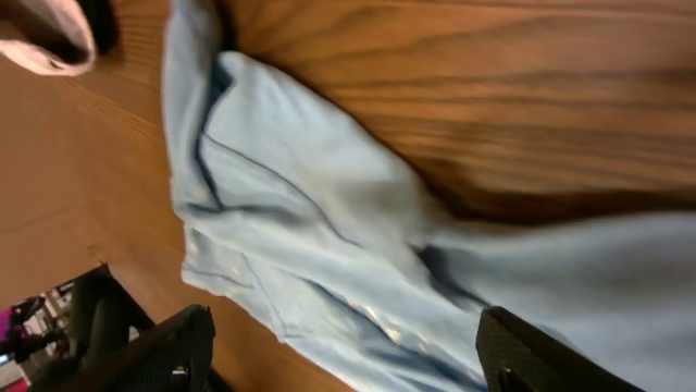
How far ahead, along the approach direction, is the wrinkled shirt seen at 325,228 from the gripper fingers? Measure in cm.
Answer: 11.0 cm more.
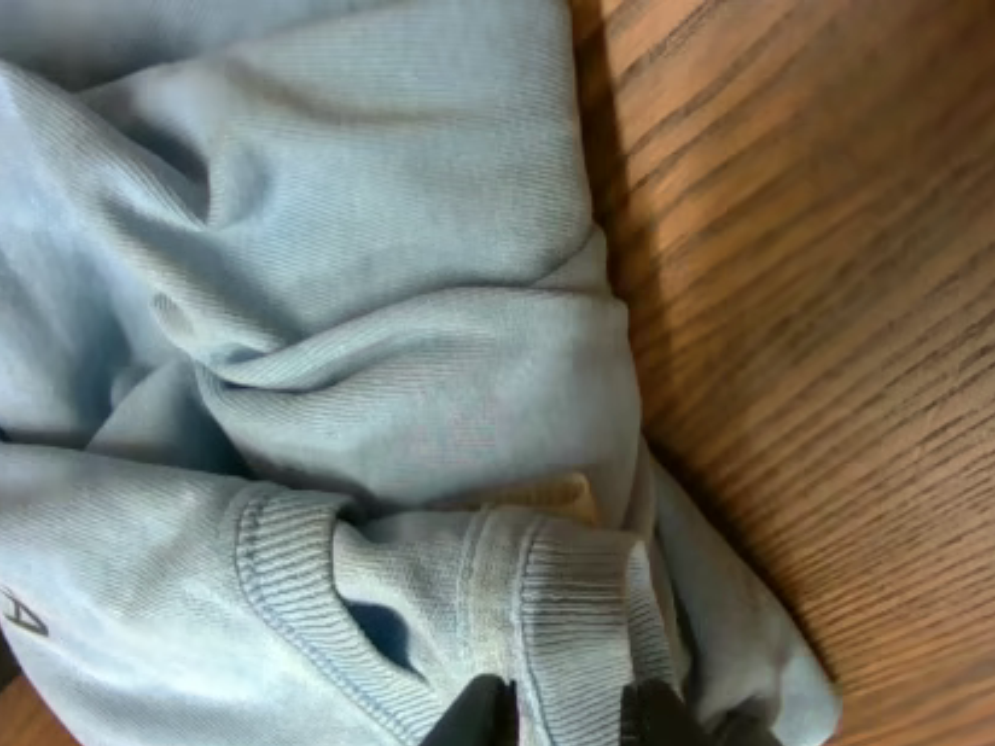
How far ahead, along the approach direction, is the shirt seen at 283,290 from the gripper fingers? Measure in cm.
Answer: 6.1 cm more.
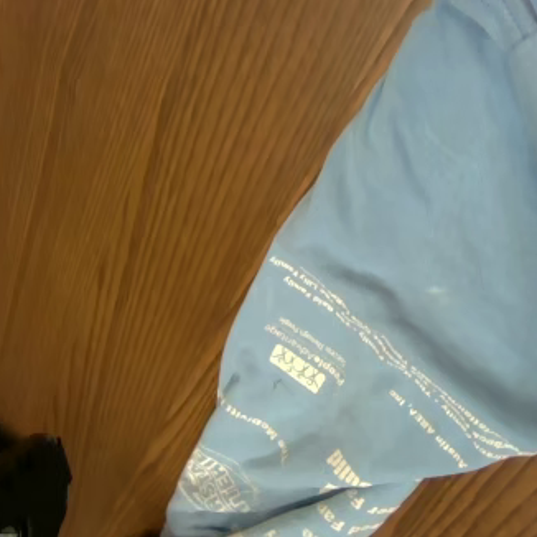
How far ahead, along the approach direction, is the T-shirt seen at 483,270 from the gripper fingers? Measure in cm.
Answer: 18.0 cm more.
